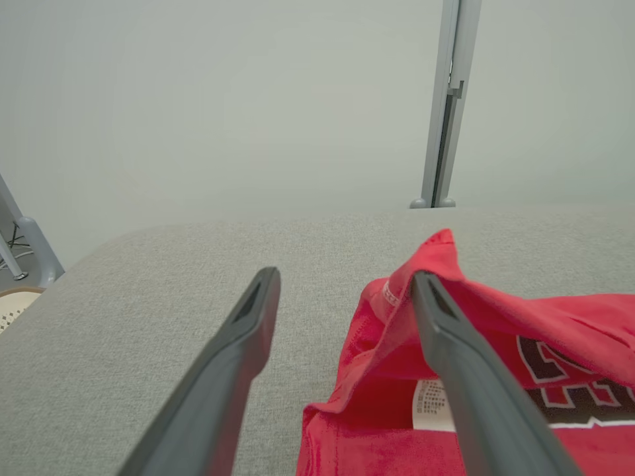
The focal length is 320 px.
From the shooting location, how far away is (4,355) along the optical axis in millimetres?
291

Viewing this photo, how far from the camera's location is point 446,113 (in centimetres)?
70.6

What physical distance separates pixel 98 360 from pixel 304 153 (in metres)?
0.576

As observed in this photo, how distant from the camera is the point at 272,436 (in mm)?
194

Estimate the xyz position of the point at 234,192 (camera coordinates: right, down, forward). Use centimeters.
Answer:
(-19.3, -10.6, 79.3)

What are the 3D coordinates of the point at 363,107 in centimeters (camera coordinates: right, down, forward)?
(9.9, -27.7, 69.1)

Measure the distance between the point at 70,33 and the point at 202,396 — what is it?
2.710ft

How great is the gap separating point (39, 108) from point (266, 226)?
0.612 metres

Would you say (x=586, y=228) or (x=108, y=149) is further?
(x=108, y=149)

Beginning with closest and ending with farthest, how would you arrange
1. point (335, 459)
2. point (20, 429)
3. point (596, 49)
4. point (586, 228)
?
1. point (335, 459)
2. point (20, 429)
3. point (586, 228)
4. point (596, 49)

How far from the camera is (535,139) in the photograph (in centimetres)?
70.2

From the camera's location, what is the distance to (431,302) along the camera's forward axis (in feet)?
0.279

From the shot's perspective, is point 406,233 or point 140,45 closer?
point 406,233

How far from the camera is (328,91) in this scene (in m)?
0.679

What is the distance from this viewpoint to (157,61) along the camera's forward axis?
66.0 centimetres

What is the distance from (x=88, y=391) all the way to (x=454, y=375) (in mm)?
270

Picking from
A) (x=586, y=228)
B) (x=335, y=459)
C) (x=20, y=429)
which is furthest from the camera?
(x=586, y=228)

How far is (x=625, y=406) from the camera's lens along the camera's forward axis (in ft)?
0.575

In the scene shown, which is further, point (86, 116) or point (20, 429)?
point (86, 116)

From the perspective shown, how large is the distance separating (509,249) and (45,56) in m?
0.872

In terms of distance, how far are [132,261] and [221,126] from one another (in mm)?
415

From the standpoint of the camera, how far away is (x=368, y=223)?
426mm

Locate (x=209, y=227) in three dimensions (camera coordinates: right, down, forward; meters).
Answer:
(-0.146, -0.014, 0.461)
